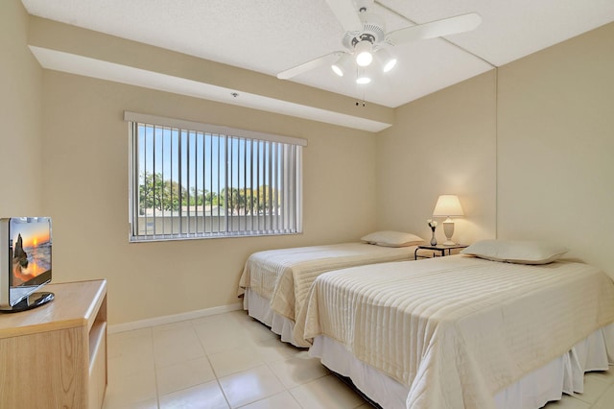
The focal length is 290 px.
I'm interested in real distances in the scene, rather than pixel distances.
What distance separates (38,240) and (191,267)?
170cm

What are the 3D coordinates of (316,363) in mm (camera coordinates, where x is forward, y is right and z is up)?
(2195, 70, -1219)

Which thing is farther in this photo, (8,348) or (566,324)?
(566,324)

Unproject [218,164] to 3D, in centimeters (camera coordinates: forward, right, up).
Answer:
(325, -101, 45)

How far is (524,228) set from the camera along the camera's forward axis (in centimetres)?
283

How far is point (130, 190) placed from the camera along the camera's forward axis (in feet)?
9.25

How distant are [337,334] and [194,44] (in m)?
2.64

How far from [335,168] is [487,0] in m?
2.47

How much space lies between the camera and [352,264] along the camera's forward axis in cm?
279

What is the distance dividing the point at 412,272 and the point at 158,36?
2.80m

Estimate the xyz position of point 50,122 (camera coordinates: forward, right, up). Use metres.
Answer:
(2.46, -2.21, 0.71)

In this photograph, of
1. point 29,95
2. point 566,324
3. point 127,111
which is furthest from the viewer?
point 127,111

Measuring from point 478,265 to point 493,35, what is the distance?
1958 millimetres

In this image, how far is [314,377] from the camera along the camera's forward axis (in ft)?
6.59

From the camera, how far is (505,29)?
2.37 meters

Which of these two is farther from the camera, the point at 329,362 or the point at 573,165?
the point at 573,165

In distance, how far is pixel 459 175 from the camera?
11.1 ft

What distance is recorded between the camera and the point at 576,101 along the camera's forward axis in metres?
2.50

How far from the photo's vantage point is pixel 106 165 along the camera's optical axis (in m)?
2.70

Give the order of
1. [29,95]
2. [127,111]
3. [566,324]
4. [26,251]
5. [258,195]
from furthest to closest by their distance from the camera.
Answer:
[258,195]
[127,111]
[29,95]
[566,324]
[26,251]

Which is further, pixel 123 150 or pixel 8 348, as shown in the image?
pixel 123 150

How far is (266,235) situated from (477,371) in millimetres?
2656

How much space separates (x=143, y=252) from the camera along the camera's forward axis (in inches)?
112
